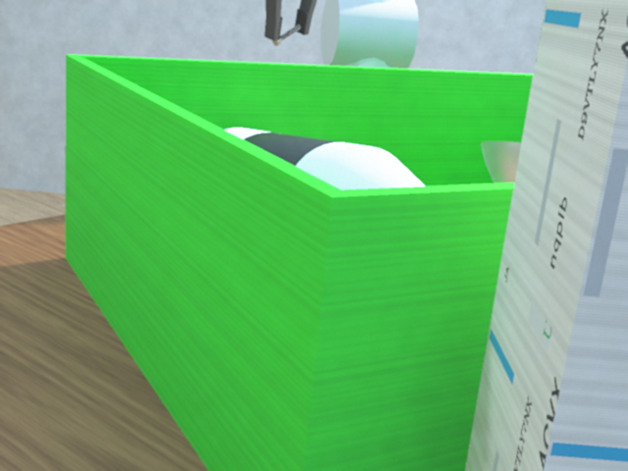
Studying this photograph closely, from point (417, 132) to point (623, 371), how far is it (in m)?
0.429

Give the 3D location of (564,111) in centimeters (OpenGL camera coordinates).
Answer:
(5.2, 2.6, -16.8)

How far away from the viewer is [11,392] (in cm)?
32.9

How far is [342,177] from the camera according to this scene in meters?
0.350

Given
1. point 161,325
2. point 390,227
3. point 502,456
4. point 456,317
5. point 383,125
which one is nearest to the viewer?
point 502,456

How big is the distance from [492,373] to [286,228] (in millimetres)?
67

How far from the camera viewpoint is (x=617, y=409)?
15.7 centimetres

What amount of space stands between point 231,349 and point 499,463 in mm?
103

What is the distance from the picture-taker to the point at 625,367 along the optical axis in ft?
0.506

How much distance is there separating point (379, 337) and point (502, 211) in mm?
50

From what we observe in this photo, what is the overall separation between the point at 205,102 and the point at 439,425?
30.0 centimetres

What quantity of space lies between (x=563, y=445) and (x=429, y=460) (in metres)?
0.092

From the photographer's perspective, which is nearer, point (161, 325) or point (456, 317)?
point (456, 317)

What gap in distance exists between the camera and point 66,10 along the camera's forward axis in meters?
2.979

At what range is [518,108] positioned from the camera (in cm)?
61.0

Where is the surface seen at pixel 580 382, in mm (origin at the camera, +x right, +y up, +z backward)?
(51, -28, -155)

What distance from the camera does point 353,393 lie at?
0.733 ft

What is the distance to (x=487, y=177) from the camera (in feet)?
2.022

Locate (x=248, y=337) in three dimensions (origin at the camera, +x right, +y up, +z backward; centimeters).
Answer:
(-2.0, -3.2, -25.1)

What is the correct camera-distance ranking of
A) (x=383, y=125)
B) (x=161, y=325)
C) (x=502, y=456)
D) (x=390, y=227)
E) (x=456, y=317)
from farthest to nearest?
(x=383, y=125) → (x=161, y=325) → (x=456, y=317) → (x=390, y=227) → (x=502, y=456)

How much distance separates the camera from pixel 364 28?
2.004ft
